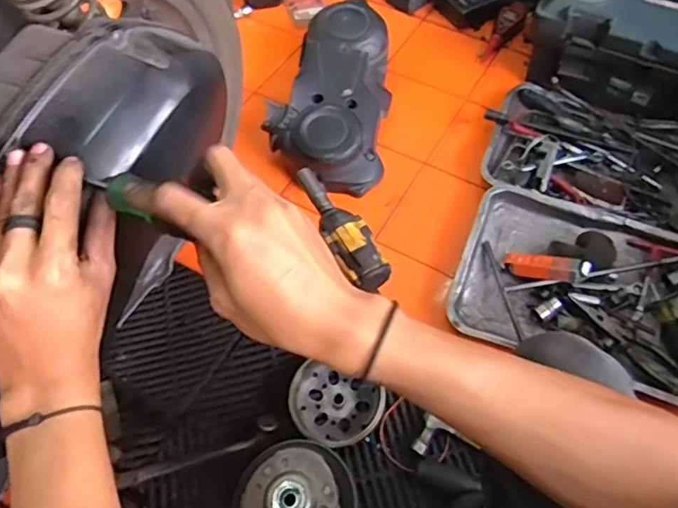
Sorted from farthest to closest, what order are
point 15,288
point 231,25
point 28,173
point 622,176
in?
point 622,176, point 231,25, point 28,173, point 15,288

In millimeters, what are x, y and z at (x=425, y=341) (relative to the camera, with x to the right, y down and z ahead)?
(53, 52, 345)

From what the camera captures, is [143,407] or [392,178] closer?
[143,407]

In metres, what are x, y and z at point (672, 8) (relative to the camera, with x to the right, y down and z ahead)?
(0.602, -0.442, 0.949)

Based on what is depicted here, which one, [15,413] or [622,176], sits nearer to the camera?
[15,413]

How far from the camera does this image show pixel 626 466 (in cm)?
32.3

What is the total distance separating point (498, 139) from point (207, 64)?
27.30 inches

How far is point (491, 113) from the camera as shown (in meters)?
1.032

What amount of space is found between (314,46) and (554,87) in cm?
46.8

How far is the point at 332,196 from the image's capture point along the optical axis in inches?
40.63

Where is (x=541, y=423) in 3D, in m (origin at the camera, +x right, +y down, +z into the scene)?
(0.119, 0.099, 0.332)

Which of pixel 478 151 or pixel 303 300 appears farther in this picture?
pixel 478 151

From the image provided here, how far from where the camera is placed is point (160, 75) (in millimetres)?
435

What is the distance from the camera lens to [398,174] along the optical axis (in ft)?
3.416

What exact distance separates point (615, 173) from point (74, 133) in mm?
898

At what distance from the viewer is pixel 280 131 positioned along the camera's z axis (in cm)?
99.4

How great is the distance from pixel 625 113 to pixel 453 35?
0.416 metres

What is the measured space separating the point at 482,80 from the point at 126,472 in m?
0.959

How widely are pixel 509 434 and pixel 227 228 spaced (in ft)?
0.665

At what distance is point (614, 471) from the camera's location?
1.066ft

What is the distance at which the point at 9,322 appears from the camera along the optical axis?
0.347 meters

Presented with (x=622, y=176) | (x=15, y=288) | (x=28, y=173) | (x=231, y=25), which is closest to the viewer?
(x=15, y=288)

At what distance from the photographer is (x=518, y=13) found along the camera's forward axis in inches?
47.59
